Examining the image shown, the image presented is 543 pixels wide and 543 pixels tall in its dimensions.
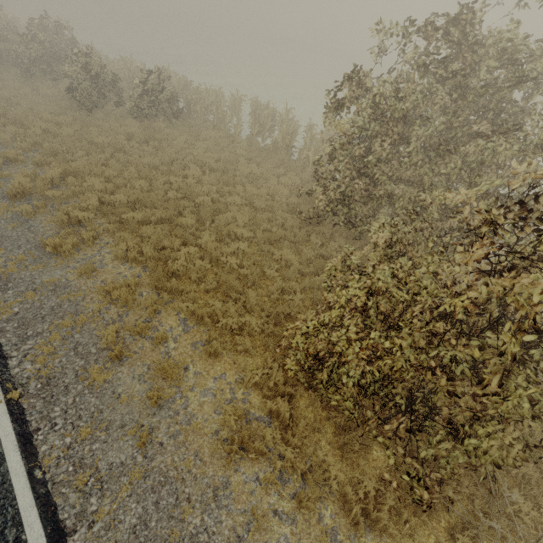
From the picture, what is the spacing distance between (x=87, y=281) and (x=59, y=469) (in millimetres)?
4318

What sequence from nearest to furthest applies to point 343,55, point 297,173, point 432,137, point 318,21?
point 432,137 → point 297,173 → point 343,55 → point 318,21

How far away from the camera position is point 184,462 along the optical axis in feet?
15.0

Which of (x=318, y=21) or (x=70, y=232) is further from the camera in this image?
(x=318, y=21)

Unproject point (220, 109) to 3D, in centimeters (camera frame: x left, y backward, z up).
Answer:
(321, -1695, 1009)

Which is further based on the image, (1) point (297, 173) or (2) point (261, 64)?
(2) point (261, 64)

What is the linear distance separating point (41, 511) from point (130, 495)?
3.81 feet

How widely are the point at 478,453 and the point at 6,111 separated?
22224 millimetres

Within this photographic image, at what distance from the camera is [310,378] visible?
600cm

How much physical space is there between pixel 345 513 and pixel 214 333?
4.30m

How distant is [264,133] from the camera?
16.3m

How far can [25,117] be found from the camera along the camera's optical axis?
43.8ft

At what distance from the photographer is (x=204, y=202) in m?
10.4

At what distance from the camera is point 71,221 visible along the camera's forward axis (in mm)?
8625

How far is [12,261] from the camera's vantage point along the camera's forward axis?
7305 millimetres

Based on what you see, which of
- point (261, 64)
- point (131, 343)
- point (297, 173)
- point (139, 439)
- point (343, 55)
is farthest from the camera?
point (343, 55)

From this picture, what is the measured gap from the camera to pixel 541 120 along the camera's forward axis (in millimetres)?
5371

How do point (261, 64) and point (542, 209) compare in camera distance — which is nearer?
point (542, 209)

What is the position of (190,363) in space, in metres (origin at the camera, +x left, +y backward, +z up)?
(1.79, -6.00, -2.03)

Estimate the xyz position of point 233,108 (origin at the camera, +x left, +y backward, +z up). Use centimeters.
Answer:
(258, -1858, 1118)
